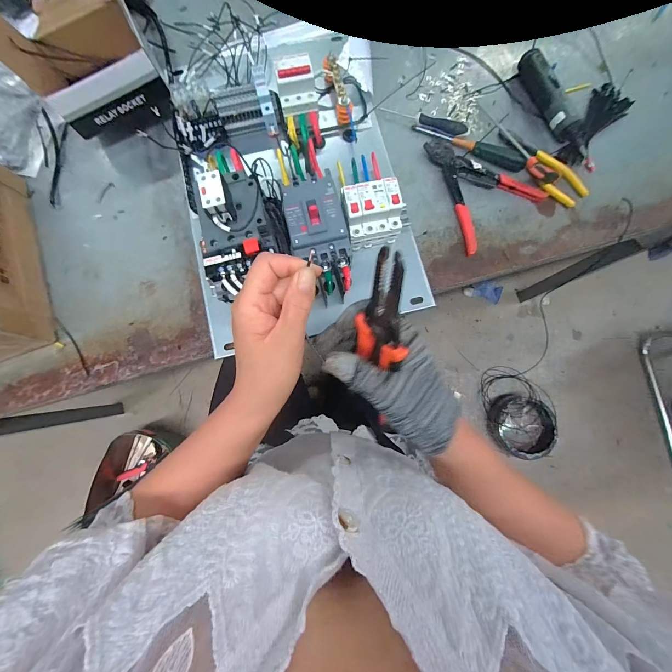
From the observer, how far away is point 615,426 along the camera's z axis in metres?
1.223

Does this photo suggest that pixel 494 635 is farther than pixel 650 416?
No

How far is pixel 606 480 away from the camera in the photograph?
4.055ft

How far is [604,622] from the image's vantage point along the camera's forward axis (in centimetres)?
16.8

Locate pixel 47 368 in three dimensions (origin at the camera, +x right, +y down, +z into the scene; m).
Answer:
(-0.431, 0.049, 0.460)

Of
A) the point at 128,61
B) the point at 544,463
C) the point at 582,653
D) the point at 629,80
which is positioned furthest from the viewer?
the point at 544,463

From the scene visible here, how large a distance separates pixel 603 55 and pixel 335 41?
0.475m

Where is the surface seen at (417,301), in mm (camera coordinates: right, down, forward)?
(120, -50, 452)

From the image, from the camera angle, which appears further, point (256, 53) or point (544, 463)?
point (544, 463)

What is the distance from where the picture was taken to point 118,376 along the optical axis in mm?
453

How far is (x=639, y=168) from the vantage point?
512 mm

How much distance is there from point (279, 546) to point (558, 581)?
18.7 centimetres

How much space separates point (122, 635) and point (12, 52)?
0.681 meters

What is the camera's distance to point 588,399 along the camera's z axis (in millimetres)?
1218

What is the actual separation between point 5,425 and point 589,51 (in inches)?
54.94

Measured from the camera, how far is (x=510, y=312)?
1.162m

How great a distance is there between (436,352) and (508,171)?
71.8cm

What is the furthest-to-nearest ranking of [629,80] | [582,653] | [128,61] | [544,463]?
[544,463] > [629,80] > [128,61] > [582,653]

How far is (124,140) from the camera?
1.707ft

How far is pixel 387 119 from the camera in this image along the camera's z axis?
525mm

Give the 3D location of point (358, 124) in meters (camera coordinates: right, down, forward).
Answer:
(0.036, -0.346, 0.503)

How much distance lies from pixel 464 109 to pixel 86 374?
2.415 feet
